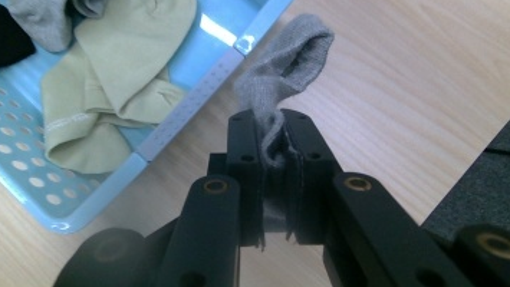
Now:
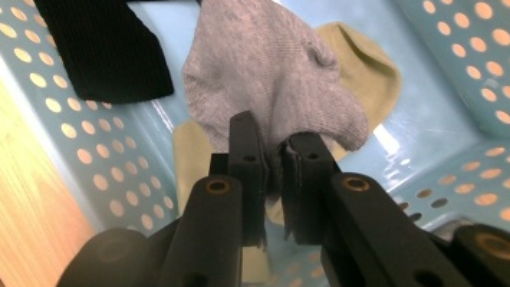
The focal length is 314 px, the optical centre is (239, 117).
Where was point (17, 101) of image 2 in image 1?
out of view
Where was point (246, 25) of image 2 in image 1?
out of view
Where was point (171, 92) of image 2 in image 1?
[34, 51]
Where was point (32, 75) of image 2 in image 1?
out of view
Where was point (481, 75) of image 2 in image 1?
out of view
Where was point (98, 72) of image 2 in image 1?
out of view
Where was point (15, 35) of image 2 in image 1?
out of view
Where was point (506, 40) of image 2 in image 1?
out of view
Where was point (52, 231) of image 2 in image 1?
out of view
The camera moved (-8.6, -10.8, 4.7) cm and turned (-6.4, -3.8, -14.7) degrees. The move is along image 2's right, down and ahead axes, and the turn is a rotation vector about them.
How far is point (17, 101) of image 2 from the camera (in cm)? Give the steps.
Match in image 1: out of view, so can't triangulate
Estimated depth: about 14.2 cm
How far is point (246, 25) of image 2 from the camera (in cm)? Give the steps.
Match in image 1: out of view, so can't triangulate
Estimated depth: about 9.9 cm
